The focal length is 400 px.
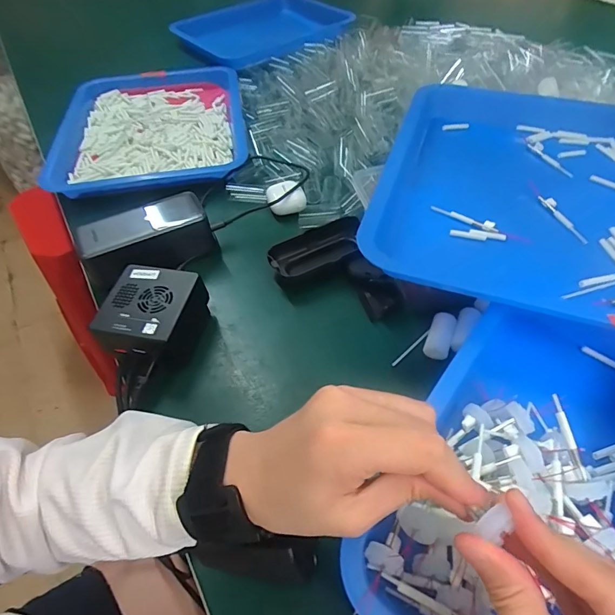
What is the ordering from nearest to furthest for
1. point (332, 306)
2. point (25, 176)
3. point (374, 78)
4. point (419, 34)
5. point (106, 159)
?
point (332, 306) < point (106, 159) < point (374, 78) < point (419, 34) < point (25, 176)

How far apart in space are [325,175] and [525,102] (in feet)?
0.825

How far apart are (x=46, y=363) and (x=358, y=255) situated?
117.4cm

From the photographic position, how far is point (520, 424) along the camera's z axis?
0.260 metres

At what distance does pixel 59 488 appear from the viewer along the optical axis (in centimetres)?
26.0

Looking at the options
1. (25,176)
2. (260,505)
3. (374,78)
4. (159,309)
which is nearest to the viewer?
(260,505)

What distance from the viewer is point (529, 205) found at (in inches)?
14.88

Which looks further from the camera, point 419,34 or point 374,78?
point 419,34

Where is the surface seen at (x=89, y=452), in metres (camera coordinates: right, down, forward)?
(-0.150, 0.100, 0.278)

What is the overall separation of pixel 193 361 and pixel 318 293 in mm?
137

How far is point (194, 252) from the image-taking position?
16.60 inches

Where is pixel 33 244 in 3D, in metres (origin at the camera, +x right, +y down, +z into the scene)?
(-0.566, -0.131, 0.837)

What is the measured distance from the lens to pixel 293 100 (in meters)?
0.610

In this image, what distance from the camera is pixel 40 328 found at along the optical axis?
1.245 meters

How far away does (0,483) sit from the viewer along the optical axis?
26.2 centimetres

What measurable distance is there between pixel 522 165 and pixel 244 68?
0.531 metres

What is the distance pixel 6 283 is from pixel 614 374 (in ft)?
5.439

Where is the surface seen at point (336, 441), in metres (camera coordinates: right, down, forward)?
(0.012, 0.055, 0.167)

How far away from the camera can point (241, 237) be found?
464 mm

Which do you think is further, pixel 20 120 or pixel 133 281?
pixel 20 120

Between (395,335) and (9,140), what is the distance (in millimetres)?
1499

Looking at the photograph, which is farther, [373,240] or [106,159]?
[106,159]

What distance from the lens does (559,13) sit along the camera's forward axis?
4.678ft
